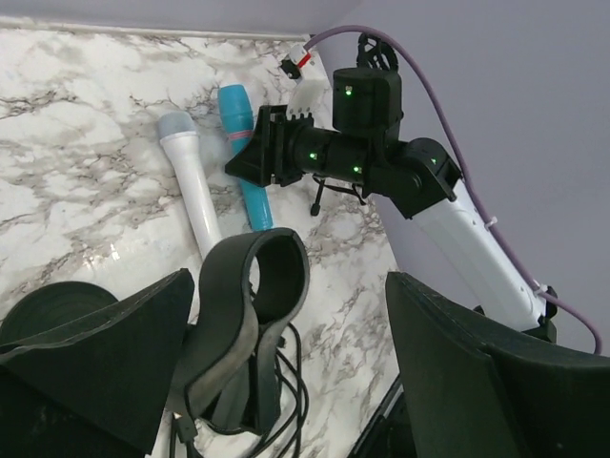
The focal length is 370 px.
<question>Of the point at (x=557, y=56) and the point at (x=172, y=113), which lies nearer to the camera?
(A) the point at (x=557, y=56)
(B) the point at (x=172, y=113)</question>
<answer>B</answer>
<question>The point at (x=477, y=268) is it farther from camera than the point at (x=542, y=101)?
(A) Yes
(B) No</question>
<answer>B</answer>
<question>Need the closer of the point at (x=182, y=264) and the point at (x=206, y=114) to the camera.
(A) the point at (x=182, y=264)
(B) the point at (x=206, y=114)</question>
<answer>A</answer>
<question>Is the point at (x=193, y=35) at less than 230 mm from the camera?
(A) No
(B) Yes</question>
<answer>A</answer>
